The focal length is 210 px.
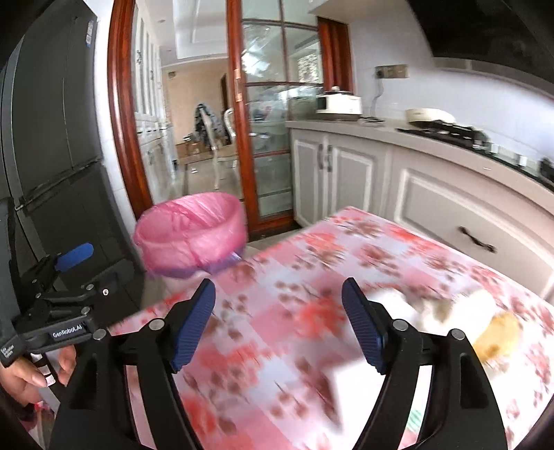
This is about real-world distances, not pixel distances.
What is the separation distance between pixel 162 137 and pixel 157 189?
42.08 inches

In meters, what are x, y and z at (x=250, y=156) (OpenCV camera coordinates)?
(-0.184, -0.466, 1.320)

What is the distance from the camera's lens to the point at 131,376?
183 mm

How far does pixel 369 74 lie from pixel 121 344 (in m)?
1.63

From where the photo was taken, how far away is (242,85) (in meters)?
1.08

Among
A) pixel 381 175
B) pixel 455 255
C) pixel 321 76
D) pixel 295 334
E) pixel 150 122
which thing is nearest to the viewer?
pixel 295 334

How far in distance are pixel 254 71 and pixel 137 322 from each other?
1.43 m

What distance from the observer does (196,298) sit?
3.69 inches

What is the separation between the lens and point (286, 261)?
1.245 ft

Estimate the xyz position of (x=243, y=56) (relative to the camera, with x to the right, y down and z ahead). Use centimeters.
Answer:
(-22.1, -109.1, 101.2)

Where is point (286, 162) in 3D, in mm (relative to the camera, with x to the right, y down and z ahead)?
(52, -479, 1499)

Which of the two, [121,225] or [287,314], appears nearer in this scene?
[287,314]

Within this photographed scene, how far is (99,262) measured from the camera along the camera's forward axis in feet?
2.34

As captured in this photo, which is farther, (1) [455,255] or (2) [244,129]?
(2) [244,129]

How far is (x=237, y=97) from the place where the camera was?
1.10 metres

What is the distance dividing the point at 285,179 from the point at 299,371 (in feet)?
4.78

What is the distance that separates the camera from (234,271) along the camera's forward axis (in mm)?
366

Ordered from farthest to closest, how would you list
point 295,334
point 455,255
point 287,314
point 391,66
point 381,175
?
1. point 391,66
2. point 381,175
3. point 455,255
4. point 287,314
5. point 295,334

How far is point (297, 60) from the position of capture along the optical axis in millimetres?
1151

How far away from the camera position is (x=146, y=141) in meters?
1.46

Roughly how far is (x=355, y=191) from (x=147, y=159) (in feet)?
5.17

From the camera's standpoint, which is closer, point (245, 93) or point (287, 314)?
point (287, 314)

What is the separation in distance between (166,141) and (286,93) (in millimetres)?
2261
